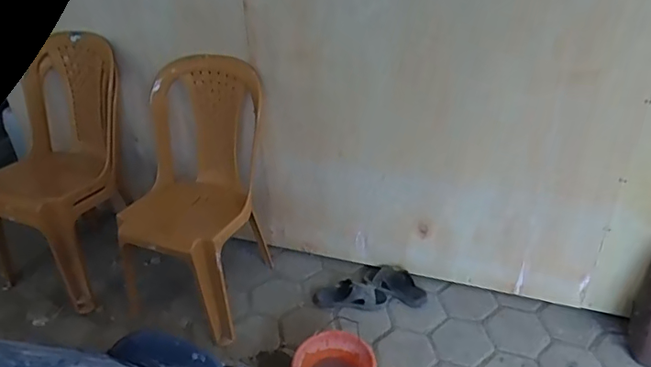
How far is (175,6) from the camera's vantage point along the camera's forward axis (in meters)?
1.652

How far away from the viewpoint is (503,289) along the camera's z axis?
72.99 inches

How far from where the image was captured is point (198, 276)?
1.614 metres

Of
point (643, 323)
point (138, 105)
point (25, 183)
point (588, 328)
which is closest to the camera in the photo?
point (643, 323)

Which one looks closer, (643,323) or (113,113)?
(643,323)

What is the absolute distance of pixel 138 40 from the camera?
1.763 metres

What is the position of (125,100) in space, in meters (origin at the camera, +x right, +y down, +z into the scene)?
(-0.746, -0.309, 1.906)

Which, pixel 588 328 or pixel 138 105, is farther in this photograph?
pixel 138 105

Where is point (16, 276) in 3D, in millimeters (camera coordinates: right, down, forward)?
(-1176, 354, 1946)

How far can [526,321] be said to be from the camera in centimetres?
176.9

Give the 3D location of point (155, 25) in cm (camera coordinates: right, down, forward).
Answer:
(-56.9, -52.9, 171.1)

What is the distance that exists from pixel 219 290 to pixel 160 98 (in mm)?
666

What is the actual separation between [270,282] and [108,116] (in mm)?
885

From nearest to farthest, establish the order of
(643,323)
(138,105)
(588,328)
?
(643,323) < (588,328) < (138,105)

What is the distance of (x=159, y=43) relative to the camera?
1.755 m

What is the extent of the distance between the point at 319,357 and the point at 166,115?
957 millimetres

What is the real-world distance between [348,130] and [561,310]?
3.199 feet

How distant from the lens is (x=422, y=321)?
70.93 inches

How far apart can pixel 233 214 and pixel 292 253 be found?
31.5 centimetres

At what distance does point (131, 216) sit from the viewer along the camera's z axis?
1.882 meters

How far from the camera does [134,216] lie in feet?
6.168

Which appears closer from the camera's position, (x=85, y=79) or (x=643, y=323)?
(x=643, y=323)

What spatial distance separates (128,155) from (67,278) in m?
0.530
